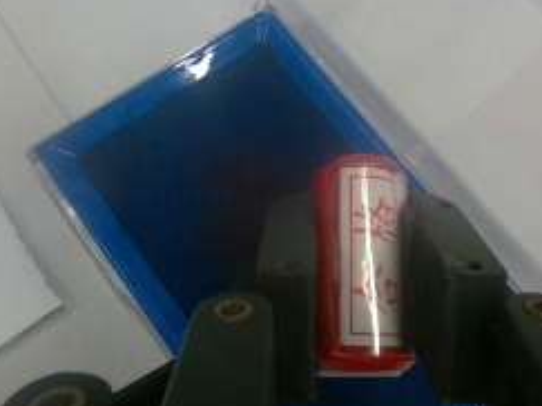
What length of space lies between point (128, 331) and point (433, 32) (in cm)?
14.4

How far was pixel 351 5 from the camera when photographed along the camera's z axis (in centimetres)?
17.6

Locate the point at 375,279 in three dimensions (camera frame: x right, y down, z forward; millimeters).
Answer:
(20, 15, 91)

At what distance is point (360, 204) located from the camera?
0.314 feet

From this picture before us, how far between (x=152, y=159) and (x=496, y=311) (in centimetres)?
10.1

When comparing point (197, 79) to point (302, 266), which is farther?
point (197, 79)

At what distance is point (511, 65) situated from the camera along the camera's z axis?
0.17 m

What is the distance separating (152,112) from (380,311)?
0.09 metres

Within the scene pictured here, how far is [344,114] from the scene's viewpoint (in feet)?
0.47

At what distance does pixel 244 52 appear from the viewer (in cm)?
15.1

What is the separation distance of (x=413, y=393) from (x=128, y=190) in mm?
94

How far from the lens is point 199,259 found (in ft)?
0.43

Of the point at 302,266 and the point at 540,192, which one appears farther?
the point at 540,192

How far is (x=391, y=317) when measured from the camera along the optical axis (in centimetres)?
8.9

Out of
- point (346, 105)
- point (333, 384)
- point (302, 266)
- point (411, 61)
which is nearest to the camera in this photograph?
point (302, 266)

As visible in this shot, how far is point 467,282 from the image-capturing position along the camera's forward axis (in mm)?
72

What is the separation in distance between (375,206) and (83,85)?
0.378 ft

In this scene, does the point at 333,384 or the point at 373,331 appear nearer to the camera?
the point at 373,331

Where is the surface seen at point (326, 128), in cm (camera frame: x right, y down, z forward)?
(1.7, -2.2, 14.4)

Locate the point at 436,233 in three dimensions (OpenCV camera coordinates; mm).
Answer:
(30, 5, 85)

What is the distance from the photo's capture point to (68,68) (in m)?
0.17

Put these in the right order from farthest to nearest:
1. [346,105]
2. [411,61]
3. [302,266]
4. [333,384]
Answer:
[411,61] > [346,105] > [333,384] > [302,266]
